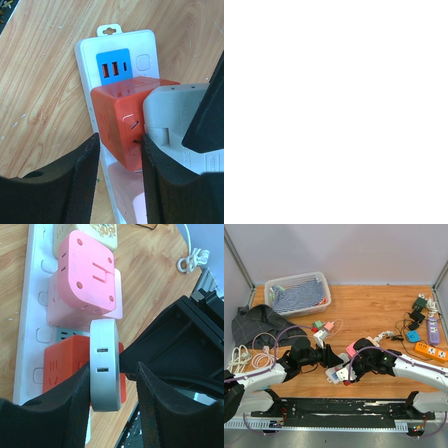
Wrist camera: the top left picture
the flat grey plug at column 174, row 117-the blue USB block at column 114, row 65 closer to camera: The flat grey plug.
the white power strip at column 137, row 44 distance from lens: 19.5 cm.
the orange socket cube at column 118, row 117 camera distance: 13.8 cm.
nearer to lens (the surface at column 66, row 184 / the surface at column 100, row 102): The surface at column 66, row 184.
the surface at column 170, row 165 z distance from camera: 8.4 cm.
